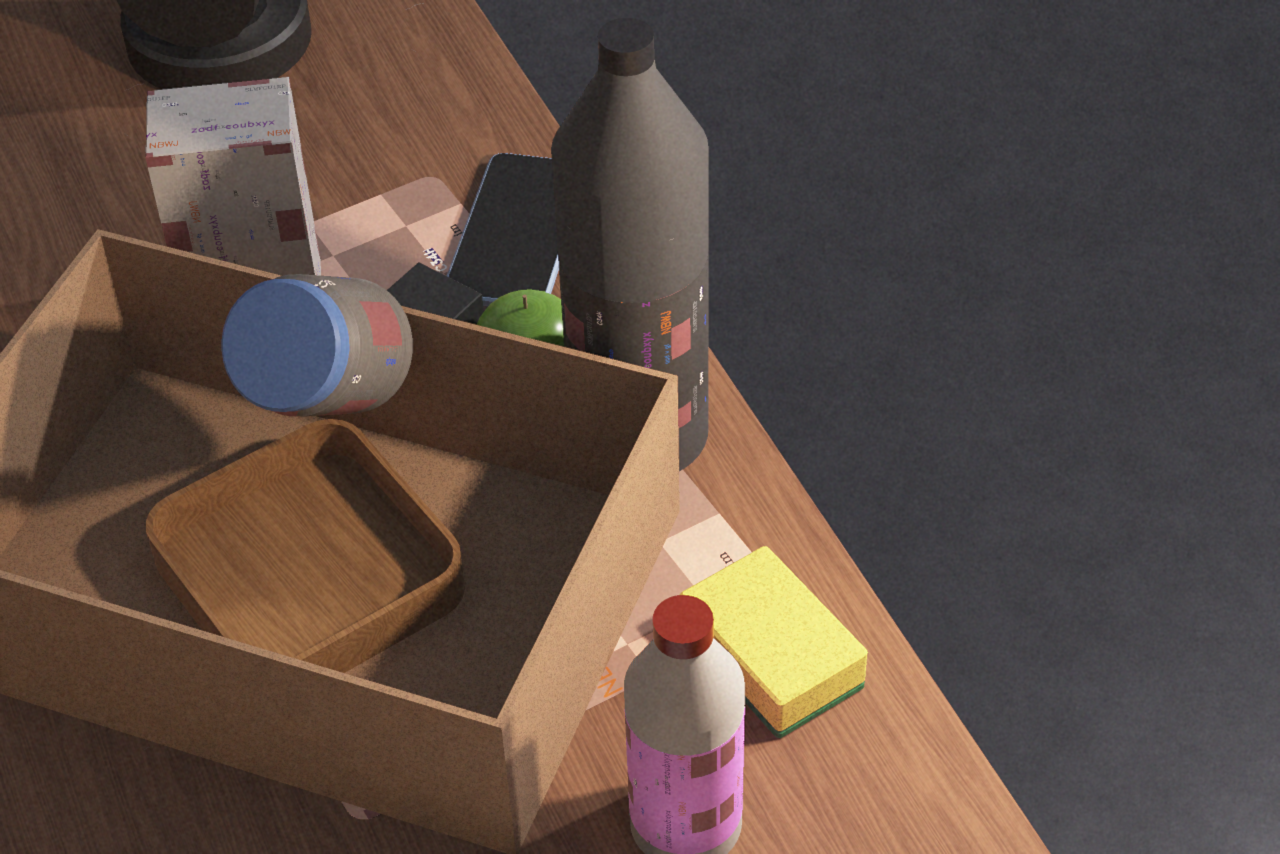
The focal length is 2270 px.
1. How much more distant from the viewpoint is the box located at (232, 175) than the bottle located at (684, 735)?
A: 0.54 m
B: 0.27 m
B
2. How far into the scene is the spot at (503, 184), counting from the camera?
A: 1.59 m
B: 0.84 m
A
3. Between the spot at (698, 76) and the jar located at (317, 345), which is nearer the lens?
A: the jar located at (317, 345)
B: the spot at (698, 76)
A
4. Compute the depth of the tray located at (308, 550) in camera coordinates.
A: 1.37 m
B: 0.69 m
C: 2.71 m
A
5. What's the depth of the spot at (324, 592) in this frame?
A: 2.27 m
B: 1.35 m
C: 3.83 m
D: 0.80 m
B
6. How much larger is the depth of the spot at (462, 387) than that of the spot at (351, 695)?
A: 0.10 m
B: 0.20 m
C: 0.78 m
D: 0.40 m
B
